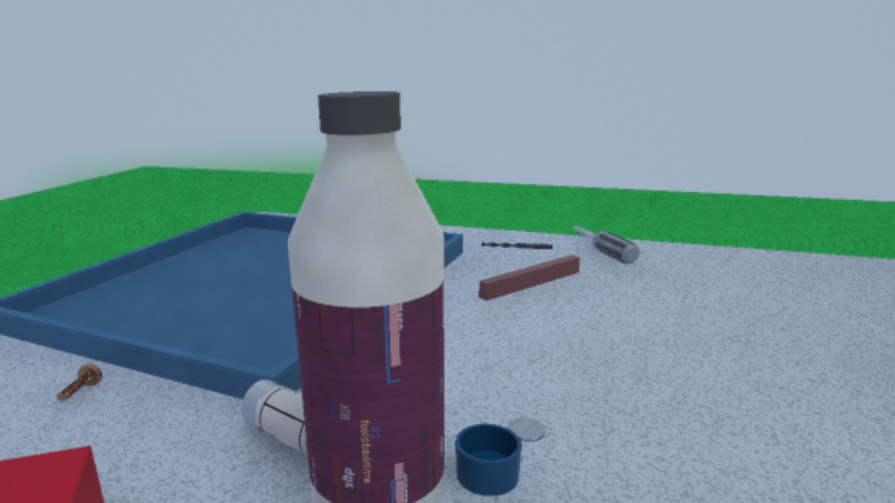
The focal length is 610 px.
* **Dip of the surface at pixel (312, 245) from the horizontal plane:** 63°
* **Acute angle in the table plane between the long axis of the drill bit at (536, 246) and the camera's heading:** 82°
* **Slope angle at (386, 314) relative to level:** 90°
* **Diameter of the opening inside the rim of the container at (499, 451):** 2.7 centimetres
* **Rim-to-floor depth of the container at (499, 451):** 1.4 centimetres
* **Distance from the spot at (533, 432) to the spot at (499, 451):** 2.9 centimetres
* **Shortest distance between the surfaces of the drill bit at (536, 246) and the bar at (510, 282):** 6.0 centimetres
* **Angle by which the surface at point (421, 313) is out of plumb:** 0°
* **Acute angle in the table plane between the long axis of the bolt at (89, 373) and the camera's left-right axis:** 85°
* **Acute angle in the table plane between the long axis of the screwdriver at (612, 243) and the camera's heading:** 20°
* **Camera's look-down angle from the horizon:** 18°
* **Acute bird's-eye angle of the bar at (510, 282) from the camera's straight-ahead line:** 52°
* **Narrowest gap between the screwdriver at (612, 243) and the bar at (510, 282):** 4.6 centimetres
